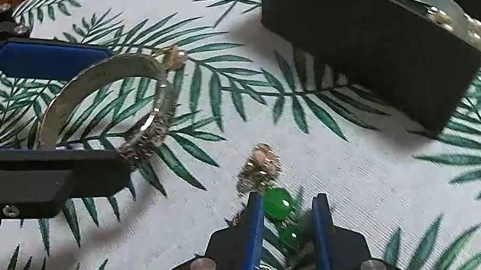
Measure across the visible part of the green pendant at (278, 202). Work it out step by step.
Actual span ~ 1.4 cm
Edges: (278, 187), (278, 221)
Span in the image = 221 - 187 = 34 px
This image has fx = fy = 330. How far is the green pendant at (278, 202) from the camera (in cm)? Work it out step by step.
Distance = focal length * actual span / span in the image = 330 * 1.4 / 34 = 13.6 cm
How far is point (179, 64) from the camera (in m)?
0.179
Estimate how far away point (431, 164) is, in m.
0.146
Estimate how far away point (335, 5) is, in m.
0.150
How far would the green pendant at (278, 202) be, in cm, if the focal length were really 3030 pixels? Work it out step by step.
Distance = focal length * actual span / span in the image = 3030 * 1.4 / 34 = 124.8 cm
